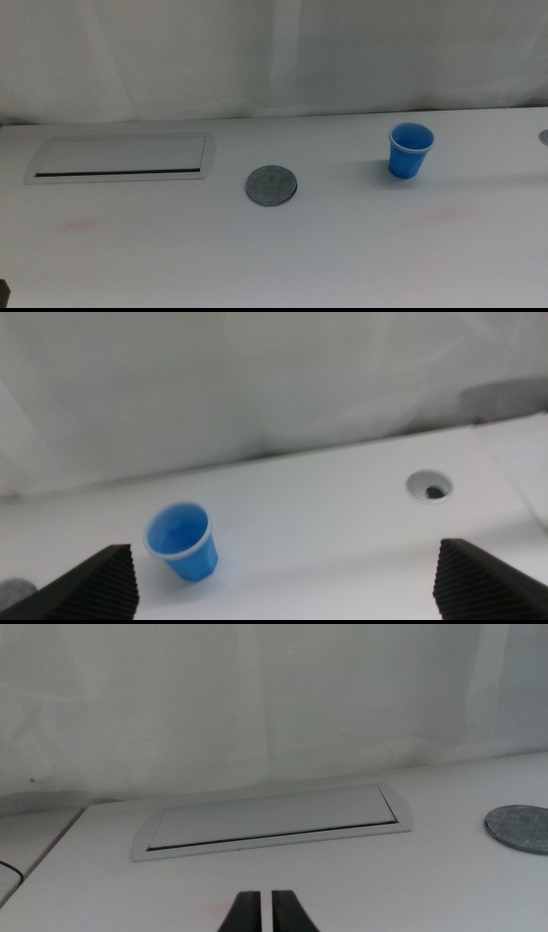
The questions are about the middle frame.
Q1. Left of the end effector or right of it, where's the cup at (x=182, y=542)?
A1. Left, that's it.

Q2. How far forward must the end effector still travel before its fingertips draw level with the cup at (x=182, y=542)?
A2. Roughly 0.298 m ahead of the tips.

